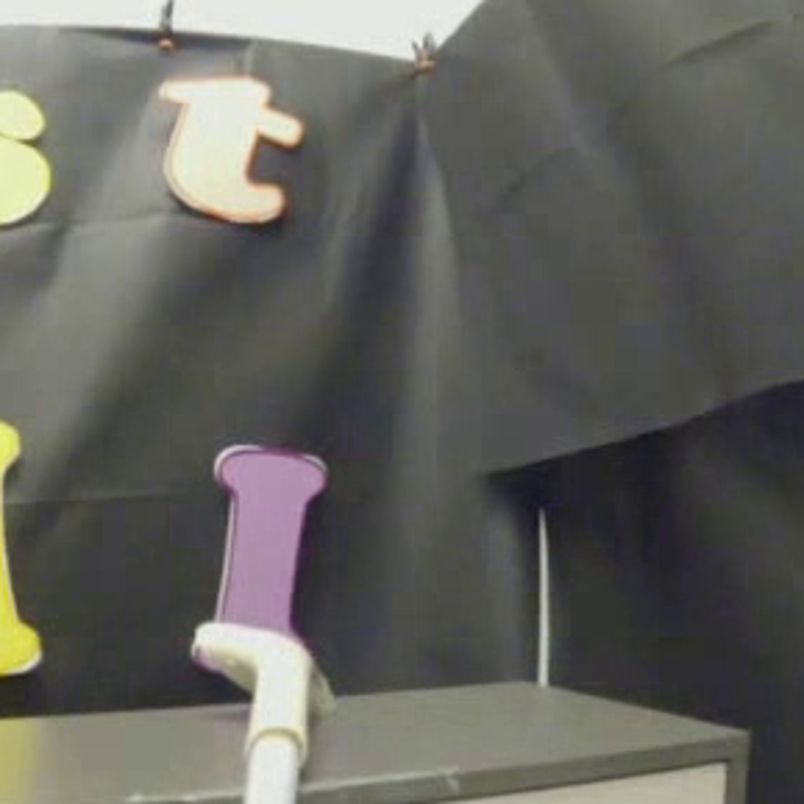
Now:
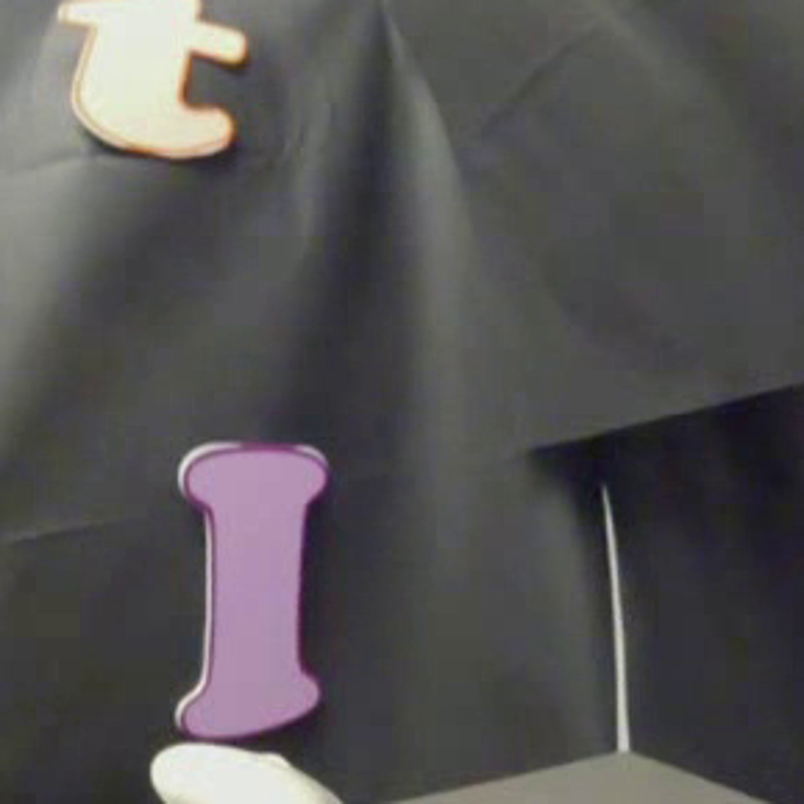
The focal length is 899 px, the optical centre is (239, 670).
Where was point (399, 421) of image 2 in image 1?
[387, 444]
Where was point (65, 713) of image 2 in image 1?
[109, 634]
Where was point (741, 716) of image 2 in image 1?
[630, 682]
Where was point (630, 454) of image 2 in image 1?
[562, 486]
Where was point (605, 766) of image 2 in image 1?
[523, 687]
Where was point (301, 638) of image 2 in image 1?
[294, 600]
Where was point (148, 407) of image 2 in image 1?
[199, 413]
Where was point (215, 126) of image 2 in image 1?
[270, 199]
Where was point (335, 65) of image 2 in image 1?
[370, 151]
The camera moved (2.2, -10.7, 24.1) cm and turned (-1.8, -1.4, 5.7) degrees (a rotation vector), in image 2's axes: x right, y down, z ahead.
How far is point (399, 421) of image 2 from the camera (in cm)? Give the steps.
In image 1: (387, 444)
Lens distortion: too large to triangulate
Estimated depth ~ 77.2 cm
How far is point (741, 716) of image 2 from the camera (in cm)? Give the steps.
In image 1: (630, 682)
Lens distortion: too large to triangulate
Estimated depth ~ 63.9 cm
